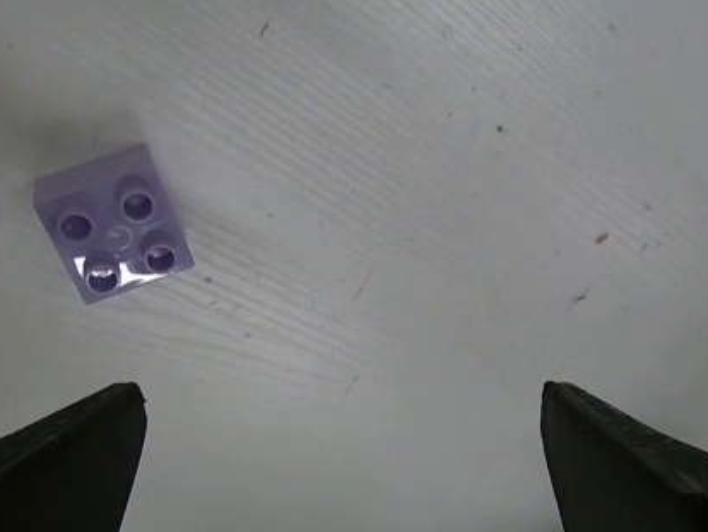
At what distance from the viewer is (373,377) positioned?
0.829ft

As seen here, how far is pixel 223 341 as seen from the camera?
0.223 metres

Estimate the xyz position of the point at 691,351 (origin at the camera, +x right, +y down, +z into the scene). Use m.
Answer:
(0.163, 0.041, 0.315)

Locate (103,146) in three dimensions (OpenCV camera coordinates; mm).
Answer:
(-67, -32, 184)

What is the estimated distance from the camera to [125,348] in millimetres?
212

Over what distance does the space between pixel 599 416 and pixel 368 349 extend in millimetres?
137

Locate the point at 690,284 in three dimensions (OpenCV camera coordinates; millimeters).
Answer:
(149, 9, 294)

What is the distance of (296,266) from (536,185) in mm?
90

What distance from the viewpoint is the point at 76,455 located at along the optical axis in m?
0.115

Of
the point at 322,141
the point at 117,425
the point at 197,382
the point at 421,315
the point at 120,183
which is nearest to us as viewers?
the point at 117,425

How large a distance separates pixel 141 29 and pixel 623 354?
237mm

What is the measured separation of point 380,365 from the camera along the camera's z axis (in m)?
0.252

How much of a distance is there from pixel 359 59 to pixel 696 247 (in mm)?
176

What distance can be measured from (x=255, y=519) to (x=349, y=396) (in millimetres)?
66

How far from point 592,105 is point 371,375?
12.4 cm

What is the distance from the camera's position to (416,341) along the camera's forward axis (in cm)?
25.3

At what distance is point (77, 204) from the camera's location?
16.8 centimetres

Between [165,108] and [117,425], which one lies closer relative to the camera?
[117,425]

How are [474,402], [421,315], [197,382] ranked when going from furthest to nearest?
[474,402]
[421,315]
[197,382]

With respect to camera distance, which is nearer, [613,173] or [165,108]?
[165,108]

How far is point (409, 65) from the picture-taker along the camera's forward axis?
204 millimetres

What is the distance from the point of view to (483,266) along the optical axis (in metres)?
0.248

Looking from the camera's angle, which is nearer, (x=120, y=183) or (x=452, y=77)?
(x=120, y=183)
